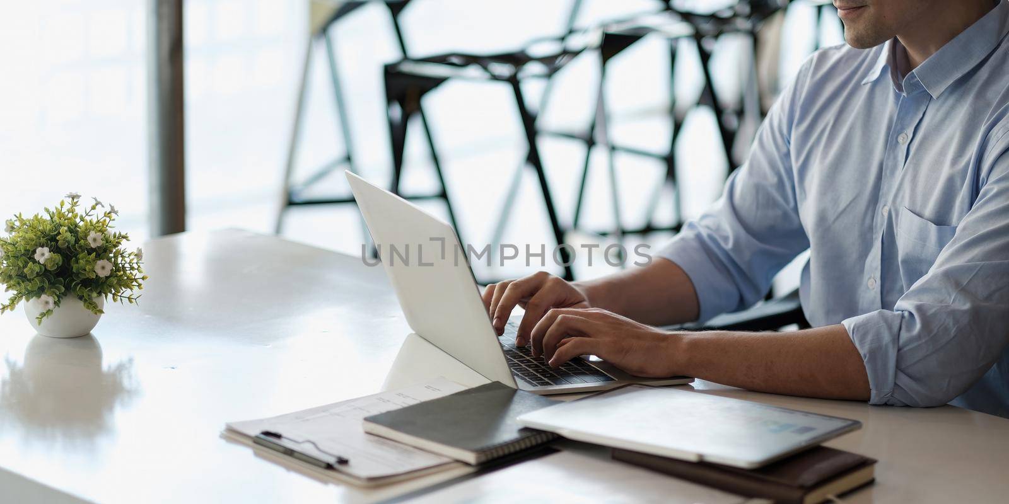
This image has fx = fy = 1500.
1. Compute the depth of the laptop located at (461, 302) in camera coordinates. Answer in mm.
Roughly 1364 millimetres.
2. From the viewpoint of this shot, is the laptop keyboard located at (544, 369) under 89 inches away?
Yes.
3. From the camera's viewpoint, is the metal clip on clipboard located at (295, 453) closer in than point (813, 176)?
Yes.
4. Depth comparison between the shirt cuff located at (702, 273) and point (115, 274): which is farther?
The shirt cuff located at (702, 273) lies farther out.
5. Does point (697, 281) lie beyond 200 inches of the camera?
No.
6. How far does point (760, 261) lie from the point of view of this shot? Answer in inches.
72.5 inches.
